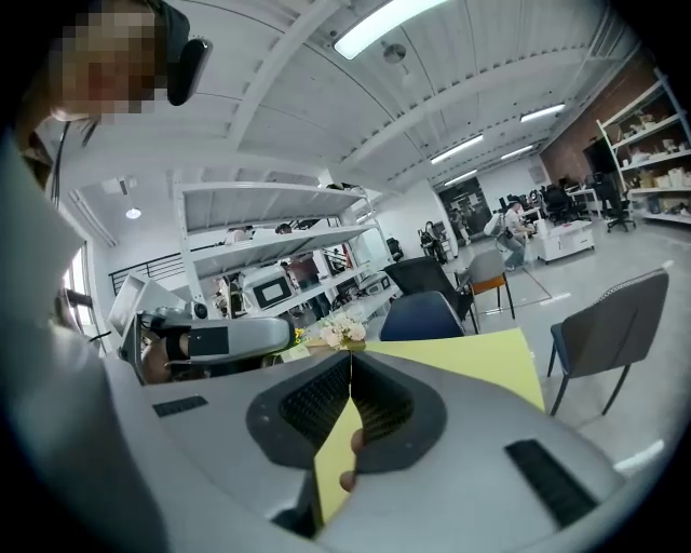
> I'm trying to figure out if pixel column 255, row 260 or pixel column 434, row 298 is closer to the camera. Which?
pixel column 434, row 298
> Is pixel column 470, row 360 nearer the camera than pixel column 295, row 140, or is it the reverse?
pixel column 470, row 360
> Is pixel column 358, row 345 at a shallower depth than pixel column 428, row 300? Reply YES or NO.
YES
> What is the distance between pixel column 358, row 345 and pixel column 434, row 298, measured point to point? In millimetres, please.
approximately 461 mm
> Tell me the distance between the camera and pixel column 401, row 148. In millimetres, please.
approximately 2820 mm
